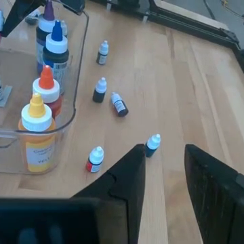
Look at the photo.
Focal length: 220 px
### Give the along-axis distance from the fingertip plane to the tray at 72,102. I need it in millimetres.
243 millimetres

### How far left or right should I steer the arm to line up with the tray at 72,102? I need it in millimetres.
Left: 124 millimetres

